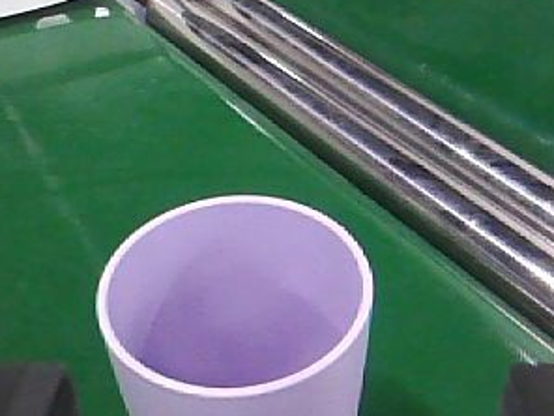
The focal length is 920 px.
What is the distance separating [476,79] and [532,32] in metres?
0.061

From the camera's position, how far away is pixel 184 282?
0.298m

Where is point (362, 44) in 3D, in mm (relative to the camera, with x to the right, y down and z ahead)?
(51, -98, 549)

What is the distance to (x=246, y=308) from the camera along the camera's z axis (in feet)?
1.021

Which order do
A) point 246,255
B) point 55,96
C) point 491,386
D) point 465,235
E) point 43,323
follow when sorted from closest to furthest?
point 246,255, point 491,386, point 43,323, point 465,235, point 55,96

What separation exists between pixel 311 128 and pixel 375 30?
0.103 m

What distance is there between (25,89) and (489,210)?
0.269m

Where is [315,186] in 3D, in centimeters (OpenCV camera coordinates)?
(1.9, -1.1, 45.1)

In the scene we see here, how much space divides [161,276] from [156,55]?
0.933 feet

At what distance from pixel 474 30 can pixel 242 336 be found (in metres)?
0.306

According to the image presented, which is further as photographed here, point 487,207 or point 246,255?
point 487,207

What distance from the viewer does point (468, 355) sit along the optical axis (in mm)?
368

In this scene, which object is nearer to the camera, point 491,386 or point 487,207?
point 491,386

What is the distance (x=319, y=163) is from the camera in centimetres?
46.6

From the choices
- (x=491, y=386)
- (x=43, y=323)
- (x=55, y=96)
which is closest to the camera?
(x=491, y=386)

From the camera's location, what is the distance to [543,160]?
1.504ft

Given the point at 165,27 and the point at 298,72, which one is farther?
the point at 165,27

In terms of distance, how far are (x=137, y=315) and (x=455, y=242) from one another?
0.187 metres

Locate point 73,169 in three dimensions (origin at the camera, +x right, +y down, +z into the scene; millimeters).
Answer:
(-103, -20, 469)

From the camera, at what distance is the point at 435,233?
429 millimetres

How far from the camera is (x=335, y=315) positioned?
0.955ft

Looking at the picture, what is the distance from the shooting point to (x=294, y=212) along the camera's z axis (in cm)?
28.2

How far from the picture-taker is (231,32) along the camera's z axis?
0.565 m
